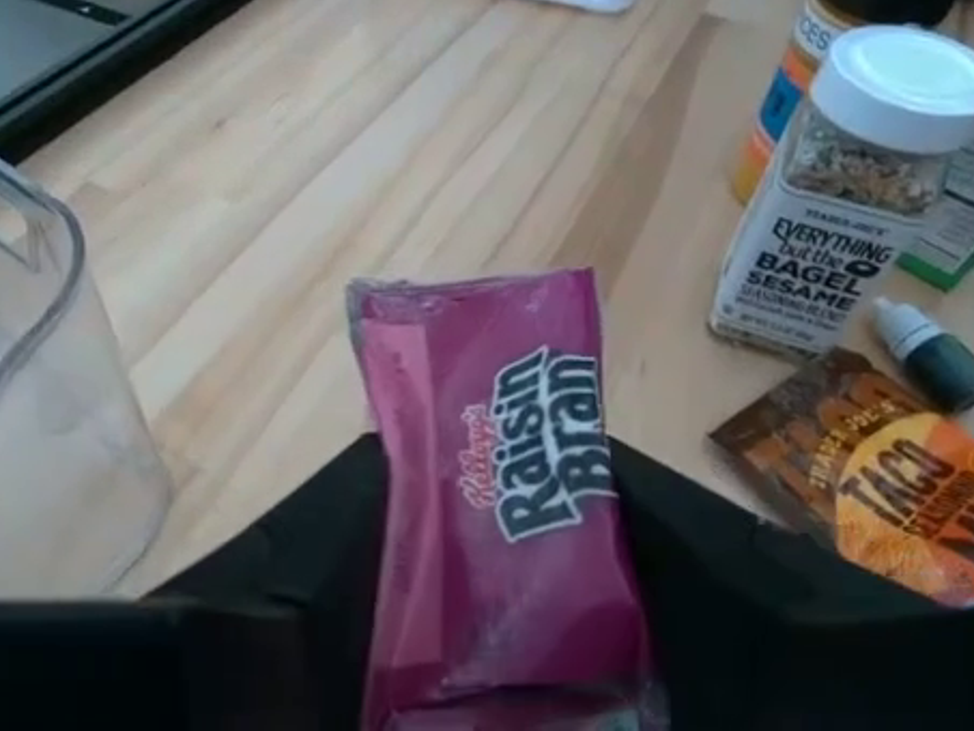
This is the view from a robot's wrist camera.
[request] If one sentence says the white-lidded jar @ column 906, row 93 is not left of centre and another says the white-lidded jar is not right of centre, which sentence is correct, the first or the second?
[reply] the first
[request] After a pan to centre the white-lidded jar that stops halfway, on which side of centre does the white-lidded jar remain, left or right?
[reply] right
